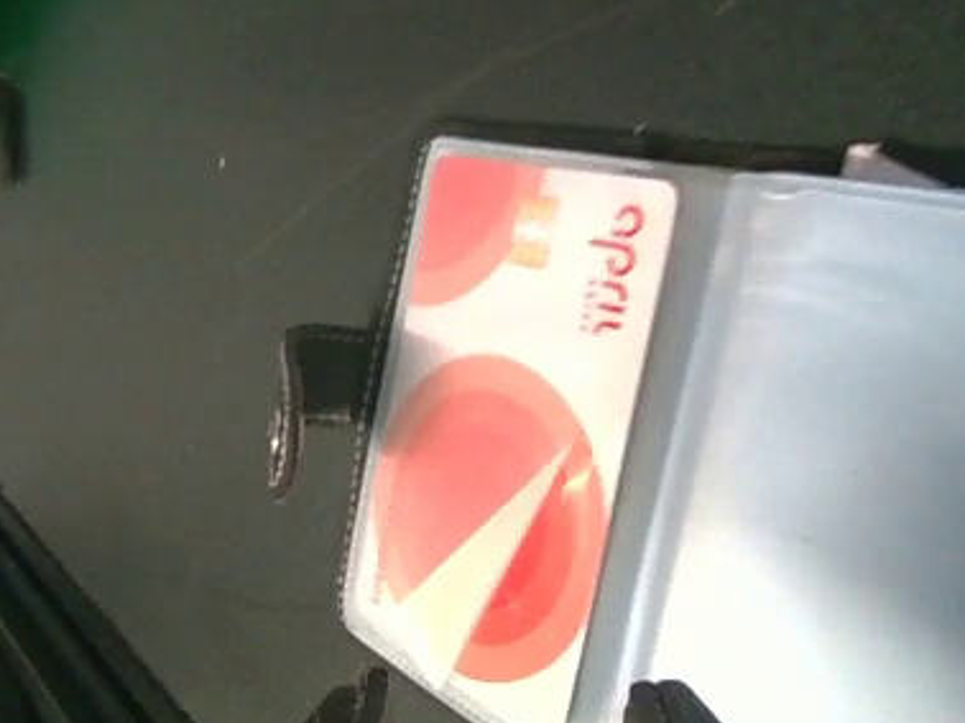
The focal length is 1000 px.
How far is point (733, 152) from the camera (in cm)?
14.6
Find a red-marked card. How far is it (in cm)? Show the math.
Location: (537, 261)
Opposite edges: (443, 695), (556, 166)
Span in pixels = √((556 - 443)² + (695 - 166)²) = 541 px
Physical span ≈ 9.1 cm
Depth = focal length × physical span / span in pixels = 1000 × 9.1 / 541 = 16.8 cm
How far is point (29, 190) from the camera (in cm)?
35.5
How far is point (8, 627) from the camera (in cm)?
34.1
